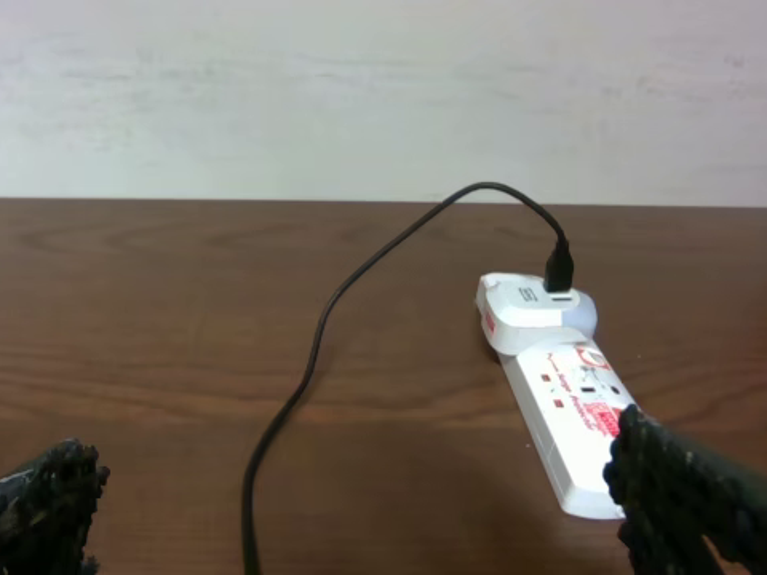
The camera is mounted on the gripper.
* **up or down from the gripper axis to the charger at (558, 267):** down
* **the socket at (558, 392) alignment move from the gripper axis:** right by 134 mm, down by 118 mm
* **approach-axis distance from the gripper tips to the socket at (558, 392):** 188 mm
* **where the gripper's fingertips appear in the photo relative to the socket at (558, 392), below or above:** below
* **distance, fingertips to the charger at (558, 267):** 291 mm
